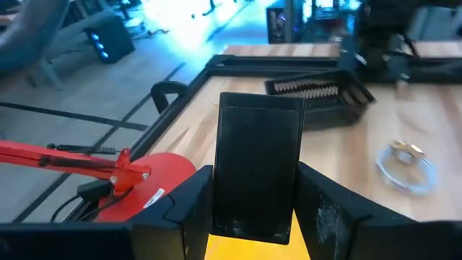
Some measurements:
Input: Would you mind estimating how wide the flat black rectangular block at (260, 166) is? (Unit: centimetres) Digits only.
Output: 3.2
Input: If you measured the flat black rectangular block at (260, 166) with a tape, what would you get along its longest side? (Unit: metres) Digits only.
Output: 0.059
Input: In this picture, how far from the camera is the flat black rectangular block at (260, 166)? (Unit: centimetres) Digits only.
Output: 9.3
